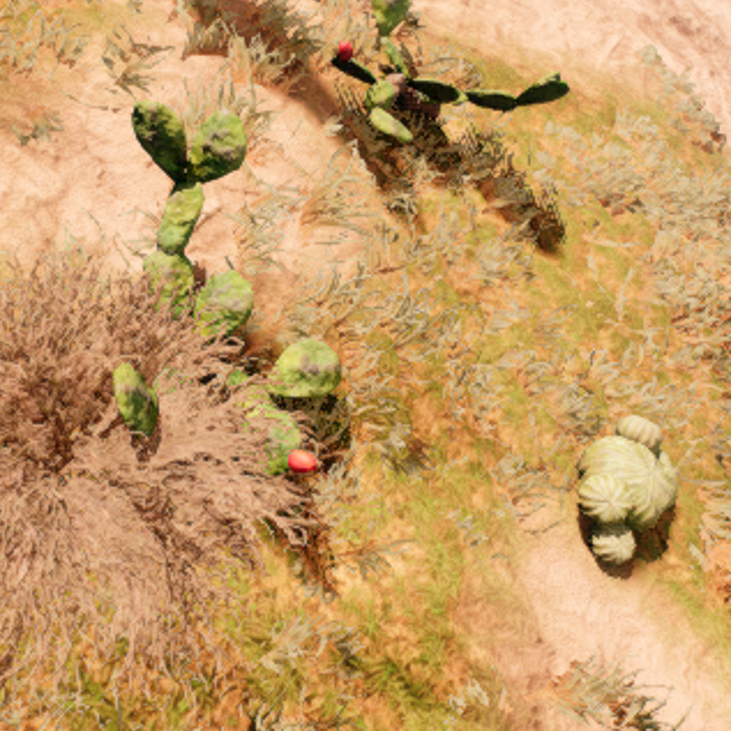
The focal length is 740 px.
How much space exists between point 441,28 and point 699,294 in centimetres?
159

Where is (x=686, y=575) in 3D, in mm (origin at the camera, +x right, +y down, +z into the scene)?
(1011, 663, 2660)

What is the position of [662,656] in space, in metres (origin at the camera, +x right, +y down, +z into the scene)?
(0.86, 0.85, 2.45)

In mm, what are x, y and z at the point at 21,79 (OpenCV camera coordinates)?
(-958, -797, 1873)

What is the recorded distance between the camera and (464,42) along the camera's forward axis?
3313 millimetres

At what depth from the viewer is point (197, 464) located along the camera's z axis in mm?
1589

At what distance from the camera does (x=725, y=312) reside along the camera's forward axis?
3.41 m

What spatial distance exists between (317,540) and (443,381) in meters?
0.70

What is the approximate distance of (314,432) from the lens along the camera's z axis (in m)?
1.95

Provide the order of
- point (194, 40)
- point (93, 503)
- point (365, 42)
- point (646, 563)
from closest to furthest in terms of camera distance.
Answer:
1. point (93, 503)
2. point (194, 40)
3. point (646, 563)
4. point (365, 42)

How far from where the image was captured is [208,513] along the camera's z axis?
1533 mm

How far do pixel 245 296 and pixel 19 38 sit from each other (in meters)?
1.05

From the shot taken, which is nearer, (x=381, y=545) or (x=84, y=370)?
(x=84, y=370)

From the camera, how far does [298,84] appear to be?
8.40ft

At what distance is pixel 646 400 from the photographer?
2.89m

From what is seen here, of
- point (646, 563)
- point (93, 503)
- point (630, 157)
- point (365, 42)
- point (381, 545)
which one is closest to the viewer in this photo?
point (93, 503)

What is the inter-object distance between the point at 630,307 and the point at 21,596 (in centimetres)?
260

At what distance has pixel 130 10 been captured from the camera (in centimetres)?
216

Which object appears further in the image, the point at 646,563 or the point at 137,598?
the point at 646,563

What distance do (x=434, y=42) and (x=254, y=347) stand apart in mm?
1908

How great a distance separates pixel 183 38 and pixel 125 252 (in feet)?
2.98

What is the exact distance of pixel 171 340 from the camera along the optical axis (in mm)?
1621

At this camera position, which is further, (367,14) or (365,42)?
(367,14)
